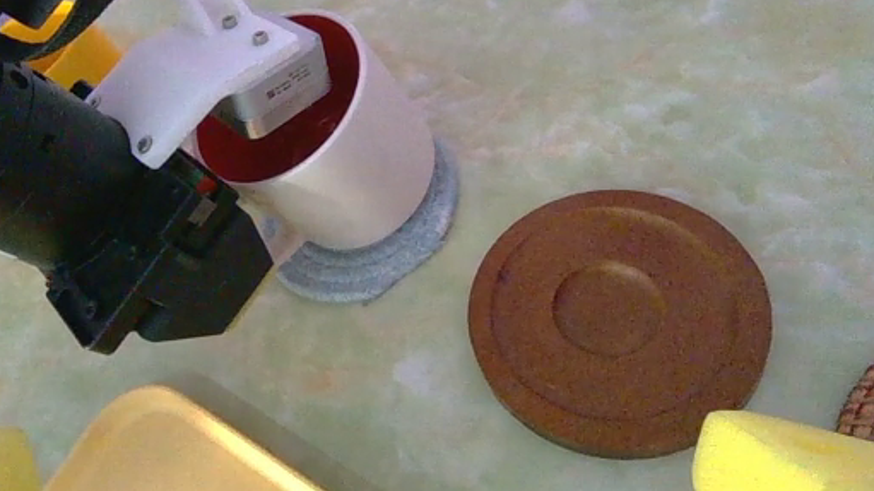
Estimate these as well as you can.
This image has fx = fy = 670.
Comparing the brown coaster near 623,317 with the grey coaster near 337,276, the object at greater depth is the grey coaster.
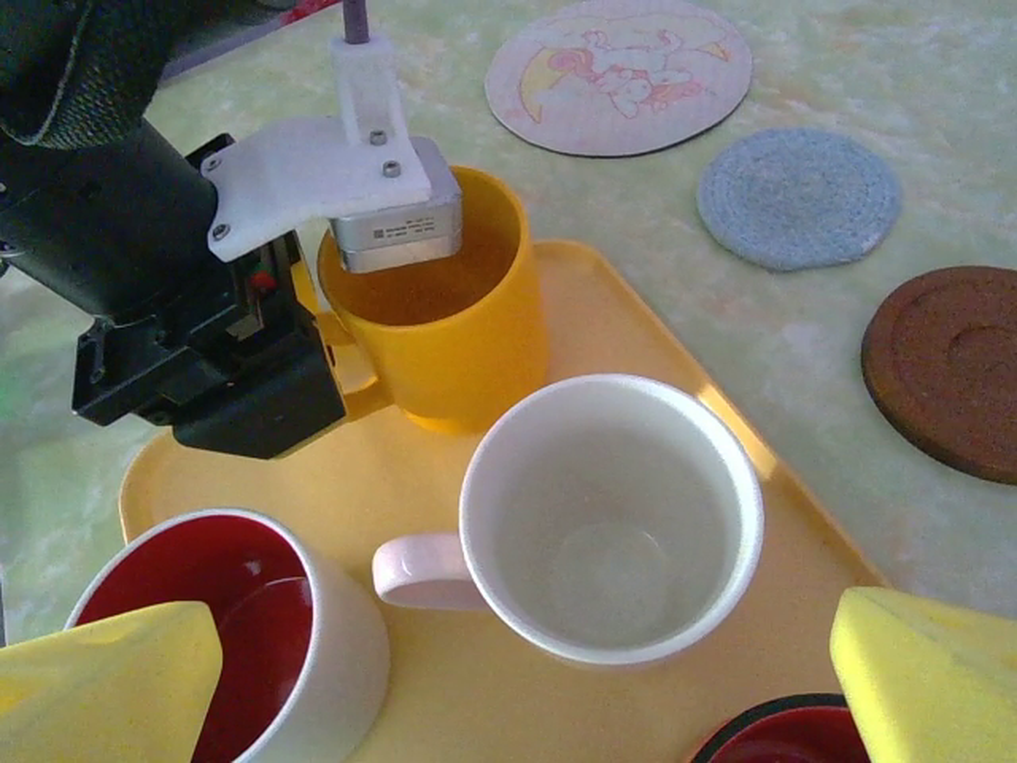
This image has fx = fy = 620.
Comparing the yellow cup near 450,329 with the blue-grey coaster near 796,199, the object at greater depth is the blue-grey coaster.
